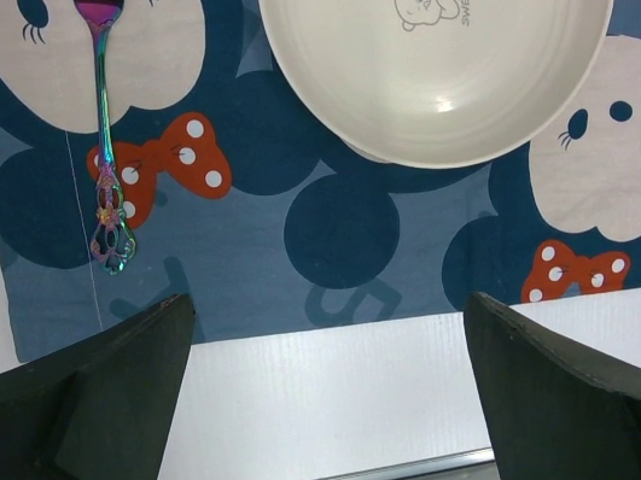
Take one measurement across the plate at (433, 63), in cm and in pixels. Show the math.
Physical span ≈ 18.0 cm
Edge pixels: (278, 61), (592, 61)
Span in the image = 592 - 278 = 314 px
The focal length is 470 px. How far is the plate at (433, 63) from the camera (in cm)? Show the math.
Depth = focal length * physical span / span in the image = 470 * 18.0 / 314 = 26.9 cm
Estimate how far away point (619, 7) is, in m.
0.292
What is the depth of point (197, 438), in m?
0.308
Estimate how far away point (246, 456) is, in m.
0.315
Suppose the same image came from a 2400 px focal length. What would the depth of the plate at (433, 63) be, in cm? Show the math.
Depth = focal length * physical span / span in the image = 2400 * 18.0 / 314 = 137.6 cm
